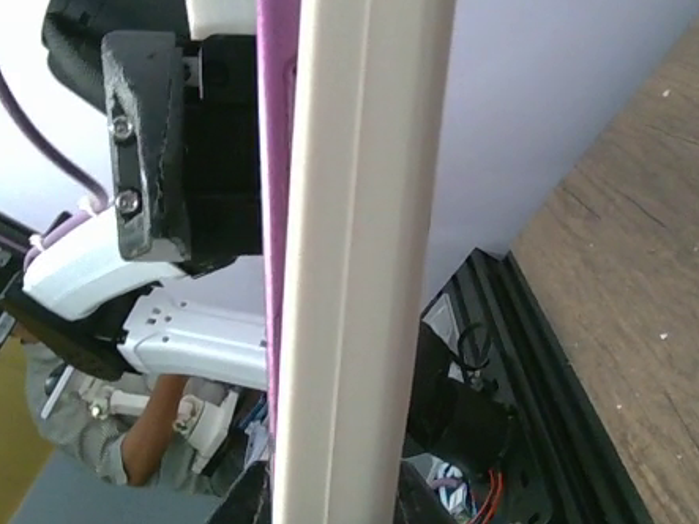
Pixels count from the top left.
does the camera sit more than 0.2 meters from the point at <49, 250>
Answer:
Yes
